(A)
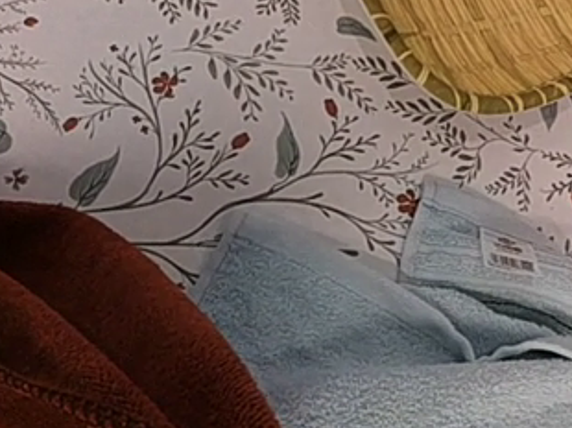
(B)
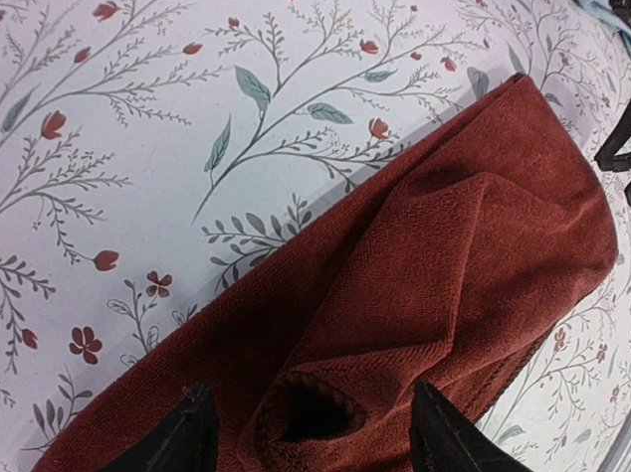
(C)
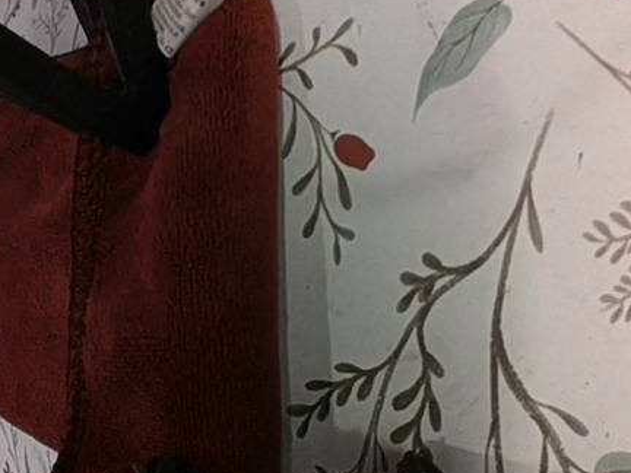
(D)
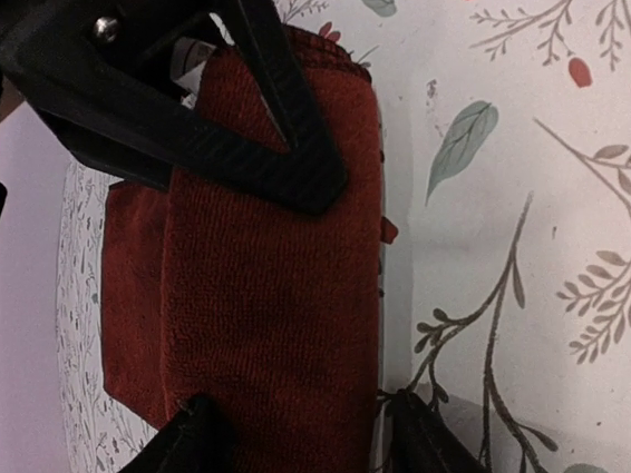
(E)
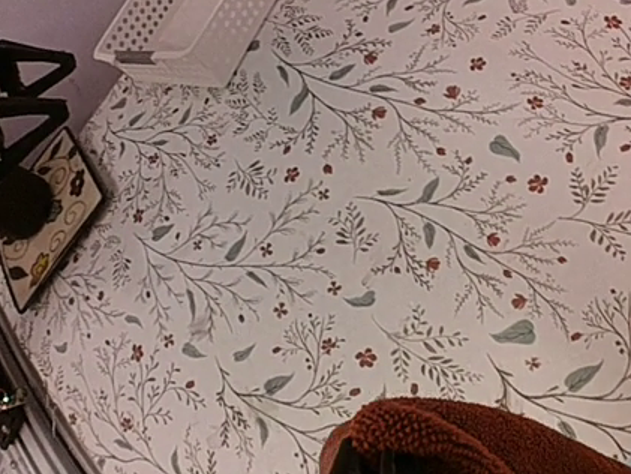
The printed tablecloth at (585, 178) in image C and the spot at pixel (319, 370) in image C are 7 cm apart.
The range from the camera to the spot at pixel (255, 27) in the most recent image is 60 cm.
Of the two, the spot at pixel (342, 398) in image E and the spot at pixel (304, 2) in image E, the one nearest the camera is the spot at pixel (342, 398) in image E.
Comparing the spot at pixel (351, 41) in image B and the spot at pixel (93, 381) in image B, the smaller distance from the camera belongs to the spot at pixel (93, 381) in image B.
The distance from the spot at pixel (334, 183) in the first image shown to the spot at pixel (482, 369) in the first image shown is 12 cm.
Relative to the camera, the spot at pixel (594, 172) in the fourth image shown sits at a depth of 7 cm.
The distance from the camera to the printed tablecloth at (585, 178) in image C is 8 cm.
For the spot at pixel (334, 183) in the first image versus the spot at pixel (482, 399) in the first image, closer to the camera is the spot at pixel (482, 399) in the first image.
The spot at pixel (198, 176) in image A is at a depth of 30 cm.
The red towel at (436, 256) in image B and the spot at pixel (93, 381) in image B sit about 16 cm from each other.
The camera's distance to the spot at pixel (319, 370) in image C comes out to 11 cm.
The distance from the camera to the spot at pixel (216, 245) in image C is 10 cm.
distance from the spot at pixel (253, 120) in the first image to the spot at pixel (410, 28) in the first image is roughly 10 cm
